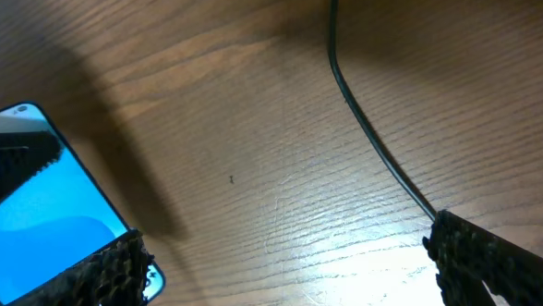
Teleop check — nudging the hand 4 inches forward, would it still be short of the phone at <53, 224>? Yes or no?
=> No
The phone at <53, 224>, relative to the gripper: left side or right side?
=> Left, no doubt.
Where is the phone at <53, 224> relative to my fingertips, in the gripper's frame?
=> You'd move 5.8 inches left, 2.4 inches down and 3.2 inches forward.
